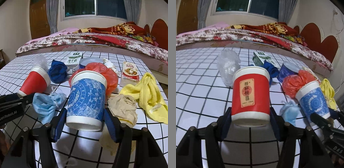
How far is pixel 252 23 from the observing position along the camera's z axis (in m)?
1.425

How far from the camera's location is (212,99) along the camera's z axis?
135 mm

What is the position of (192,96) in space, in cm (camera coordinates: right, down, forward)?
(-14.4, 2.6, 12.2)

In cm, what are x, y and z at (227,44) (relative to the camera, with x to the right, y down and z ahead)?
(-19.3, -25.2, 42.6)

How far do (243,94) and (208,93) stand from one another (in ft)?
0.323

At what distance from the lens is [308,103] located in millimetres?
139

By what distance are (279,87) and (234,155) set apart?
0.616 feet

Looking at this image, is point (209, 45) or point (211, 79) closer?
point (211, 79)

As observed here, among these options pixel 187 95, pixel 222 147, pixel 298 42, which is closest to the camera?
pixel 222 147

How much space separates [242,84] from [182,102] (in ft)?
0.462

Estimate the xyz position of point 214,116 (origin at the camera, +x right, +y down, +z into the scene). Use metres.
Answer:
(-0.077, 0.055, 0.111)

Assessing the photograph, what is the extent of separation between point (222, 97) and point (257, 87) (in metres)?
0.087

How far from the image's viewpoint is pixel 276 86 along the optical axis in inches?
8.52

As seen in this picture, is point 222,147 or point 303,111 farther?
point 303,111

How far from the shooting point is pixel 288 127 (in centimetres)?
6.9

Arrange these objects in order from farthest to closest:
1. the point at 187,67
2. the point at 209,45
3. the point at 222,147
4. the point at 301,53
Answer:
the point at 301,53 → the point at 209,45 → the point at 187,67 → the point at 222,147

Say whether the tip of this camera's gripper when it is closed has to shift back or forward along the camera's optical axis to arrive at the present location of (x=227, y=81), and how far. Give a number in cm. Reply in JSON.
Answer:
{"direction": "forward", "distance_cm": 3.0}

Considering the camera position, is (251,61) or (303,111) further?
(251,61)

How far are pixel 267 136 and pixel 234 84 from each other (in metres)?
0.100

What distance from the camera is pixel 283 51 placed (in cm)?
51.6

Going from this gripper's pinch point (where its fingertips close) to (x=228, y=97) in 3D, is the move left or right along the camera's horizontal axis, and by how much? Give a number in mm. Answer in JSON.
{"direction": "left", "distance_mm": 47}

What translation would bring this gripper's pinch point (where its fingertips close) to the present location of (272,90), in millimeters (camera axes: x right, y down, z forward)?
(47, -27, 72)

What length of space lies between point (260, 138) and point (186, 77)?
9.63 inches

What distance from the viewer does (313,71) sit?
2.272 feet

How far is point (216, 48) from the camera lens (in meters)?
0.354

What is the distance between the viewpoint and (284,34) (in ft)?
3.690

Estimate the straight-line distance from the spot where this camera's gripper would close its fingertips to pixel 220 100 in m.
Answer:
0.063
